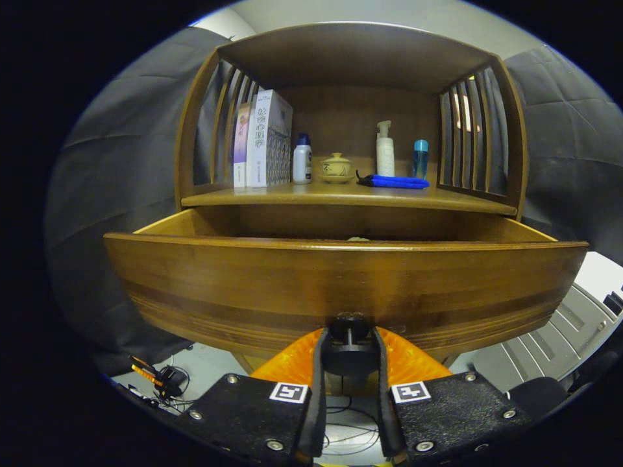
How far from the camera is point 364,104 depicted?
500mm

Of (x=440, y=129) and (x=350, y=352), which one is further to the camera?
(x=440, y=129)

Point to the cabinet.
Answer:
(350, 61)

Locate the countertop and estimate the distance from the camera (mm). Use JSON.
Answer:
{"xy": [344, 194], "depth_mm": 264}

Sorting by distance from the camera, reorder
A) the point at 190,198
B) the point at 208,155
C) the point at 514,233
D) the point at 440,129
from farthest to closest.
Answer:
the point at 440,129, the point at 208,155, the point at 190,198, the point at 514,233

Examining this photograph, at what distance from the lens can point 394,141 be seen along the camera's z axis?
0.524 metres

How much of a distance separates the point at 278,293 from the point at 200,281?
0.225 feet

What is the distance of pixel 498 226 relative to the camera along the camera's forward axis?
0.779 ft

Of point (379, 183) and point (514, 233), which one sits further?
point (379, 183)

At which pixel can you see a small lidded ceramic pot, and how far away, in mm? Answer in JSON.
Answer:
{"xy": [336, 167], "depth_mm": 462}

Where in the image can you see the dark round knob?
(350, 347)

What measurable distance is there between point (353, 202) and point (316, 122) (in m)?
0.433

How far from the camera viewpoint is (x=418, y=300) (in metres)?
0.127

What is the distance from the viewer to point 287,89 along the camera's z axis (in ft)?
1.682

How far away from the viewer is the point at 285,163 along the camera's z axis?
51.7 cm

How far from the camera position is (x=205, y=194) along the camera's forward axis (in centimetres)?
33.5

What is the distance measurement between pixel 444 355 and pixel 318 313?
134 mm

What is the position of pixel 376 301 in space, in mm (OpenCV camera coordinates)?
(42, 53, 132)

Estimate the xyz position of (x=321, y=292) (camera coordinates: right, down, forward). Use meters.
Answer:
(0.006, 0.045, 0.136)

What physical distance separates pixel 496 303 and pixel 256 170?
1.461 ft

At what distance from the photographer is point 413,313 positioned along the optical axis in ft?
0.429

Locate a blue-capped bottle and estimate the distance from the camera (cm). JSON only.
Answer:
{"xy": [420, 159], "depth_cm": 44.4}

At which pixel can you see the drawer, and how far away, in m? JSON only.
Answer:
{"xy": [344, 285], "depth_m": 0.132}
